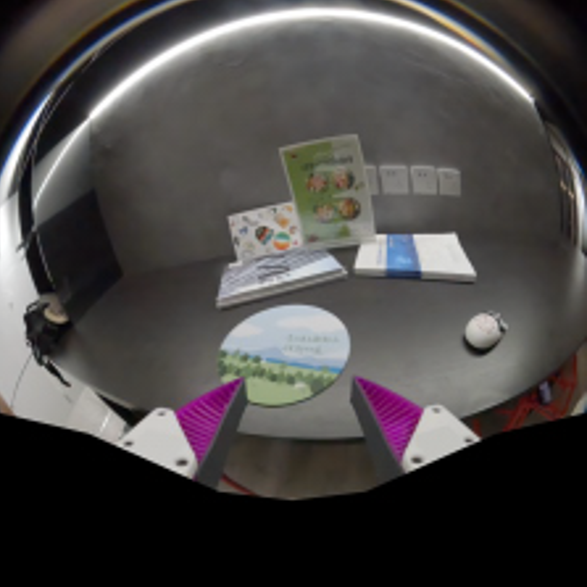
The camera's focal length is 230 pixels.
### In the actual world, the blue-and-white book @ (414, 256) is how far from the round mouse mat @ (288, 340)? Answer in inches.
14.5

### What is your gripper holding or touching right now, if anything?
Nothing that I can see

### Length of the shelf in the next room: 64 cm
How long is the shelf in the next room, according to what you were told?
64 cm

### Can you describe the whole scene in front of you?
I'm looking at a dark desk against a grey wall, with a round landscape-printed mat near my gripper and a small white rounded object to the right. Towards the back there are books or booklets, a green-bordered picture board and a smaller colourful card. White panels are mounted on the wall, and a bright strip of light curves across the top of the view.

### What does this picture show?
It shows a wide-angle view of a gripper with two open purple-and-grey fingers facing a dark desk with a round printed mat, books and cards on it.

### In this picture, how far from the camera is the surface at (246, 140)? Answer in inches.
22.9

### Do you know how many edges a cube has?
A cube has 12 edges.

